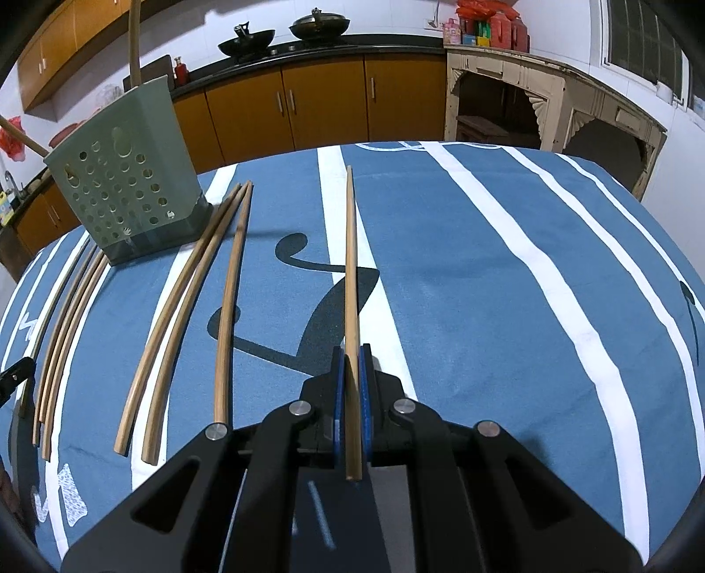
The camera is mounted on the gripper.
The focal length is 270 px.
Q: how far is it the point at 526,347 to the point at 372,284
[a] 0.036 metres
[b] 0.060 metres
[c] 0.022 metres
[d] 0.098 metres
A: d
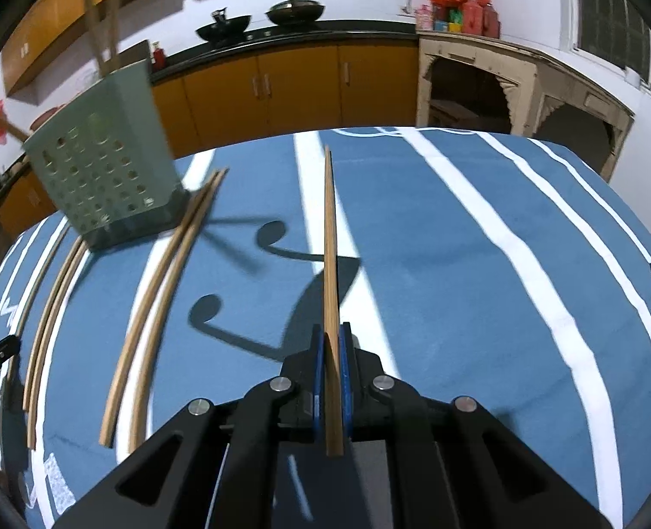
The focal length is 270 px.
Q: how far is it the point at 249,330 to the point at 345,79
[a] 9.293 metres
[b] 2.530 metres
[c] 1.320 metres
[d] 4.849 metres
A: c
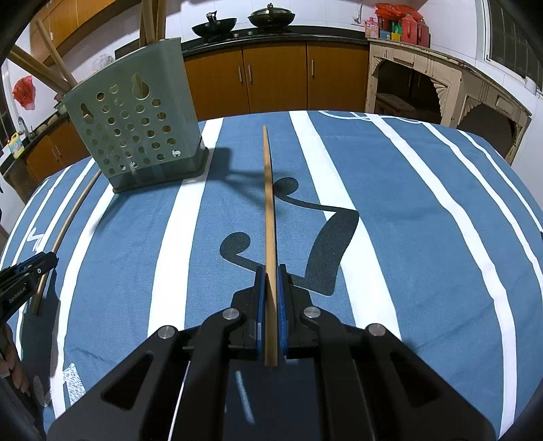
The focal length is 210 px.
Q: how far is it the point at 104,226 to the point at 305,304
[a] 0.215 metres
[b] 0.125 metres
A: a
